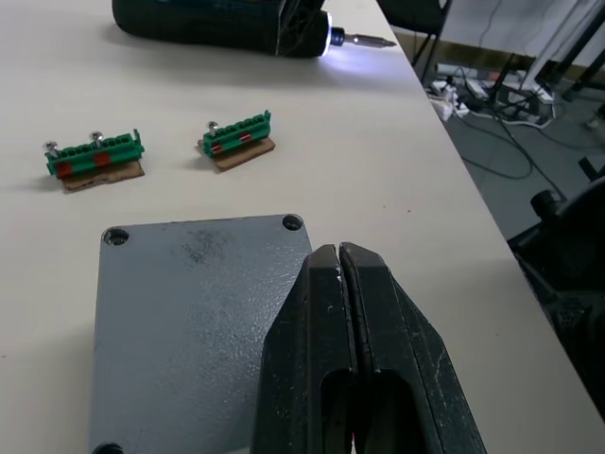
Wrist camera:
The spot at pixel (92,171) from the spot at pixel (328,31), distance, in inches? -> approx 8.8 in
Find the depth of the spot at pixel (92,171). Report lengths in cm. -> Roughly 20.8 cm.
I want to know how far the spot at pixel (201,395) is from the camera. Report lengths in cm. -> 10.5 cm or so.
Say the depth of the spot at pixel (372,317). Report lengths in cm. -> Roughly 6.6 cm.
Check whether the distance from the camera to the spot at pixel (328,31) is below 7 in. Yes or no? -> no
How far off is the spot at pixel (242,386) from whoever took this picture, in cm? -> Around 10.8 cm.
